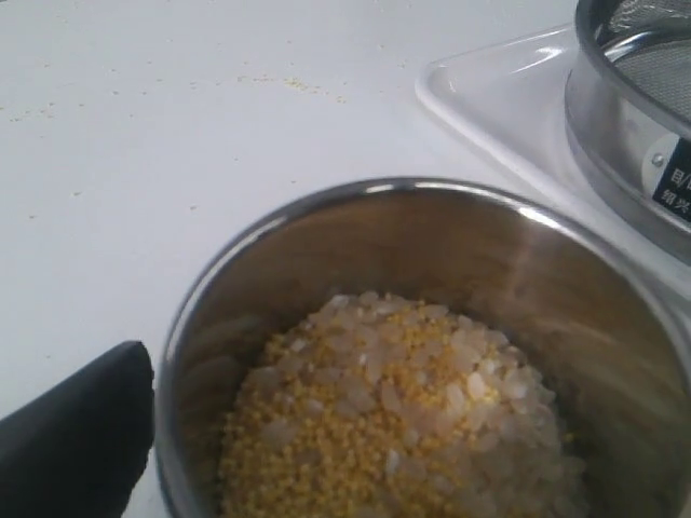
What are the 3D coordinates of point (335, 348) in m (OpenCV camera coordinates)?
(-0.002, 0.021, 0.097)

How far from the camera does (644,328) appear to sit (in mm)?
73

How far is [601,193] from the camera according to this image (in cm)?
20.0

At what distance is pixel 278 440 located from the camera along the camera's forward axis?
86 mm

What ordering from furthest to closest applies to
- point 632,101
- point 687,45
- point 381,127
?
point 687,45
point 381,127
point 632,101

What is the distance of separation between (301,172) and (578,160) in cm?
11.2

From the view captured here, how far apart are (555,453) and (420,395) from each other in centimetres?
2.4

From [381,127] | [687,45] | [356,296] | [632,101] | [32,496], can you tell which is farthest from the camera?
[687,45]

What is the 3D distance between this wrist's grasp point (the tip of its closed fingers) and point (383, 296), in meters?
0.024

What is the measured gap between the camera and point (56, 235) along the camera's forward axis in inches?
7.58

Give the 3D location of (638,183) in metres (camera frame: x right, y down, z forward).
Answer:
(0.098, -0.017, 0.179)

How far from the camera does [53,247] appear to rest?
18.8cm

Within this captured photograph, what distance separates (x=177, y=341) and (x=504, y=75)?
24.4 centimetres

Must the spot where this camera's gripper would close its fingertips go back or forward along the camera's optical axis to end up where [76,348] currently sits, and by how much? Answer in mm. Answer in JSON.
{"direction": "forward", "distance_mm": 39}

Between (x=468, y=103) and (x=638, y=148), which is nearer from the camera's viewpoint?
(x=638, y=148)

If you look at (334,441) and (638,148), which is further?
(638,148)

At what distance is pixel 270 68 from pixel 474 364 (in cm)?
22.7

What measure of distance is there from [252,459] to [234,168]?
15.5cm

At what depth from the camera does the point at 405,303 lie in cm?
10.6

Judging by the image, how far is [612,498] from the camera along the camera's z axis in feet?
0.311

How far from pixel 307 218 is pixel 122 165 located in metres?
0.159

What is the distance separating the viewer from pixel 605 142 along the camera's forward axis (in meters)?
0.190

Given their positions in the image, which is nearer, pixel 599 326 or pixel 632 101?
pixel 599 326

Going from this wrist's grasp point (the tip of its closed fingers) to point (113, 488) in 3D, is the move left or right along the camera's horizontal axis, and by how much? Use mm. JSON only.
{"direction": "left", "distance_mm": 45}

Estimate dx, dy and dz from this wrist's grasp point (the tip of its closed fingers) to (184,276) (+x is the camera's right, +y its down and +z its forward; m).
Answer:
(-0.055, -0.018, 0.059)

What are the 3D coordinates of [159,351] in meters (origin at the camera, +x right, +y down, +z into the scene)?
(-0.055, 0.035, 0.159)

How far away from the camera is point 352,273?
102 millimetres
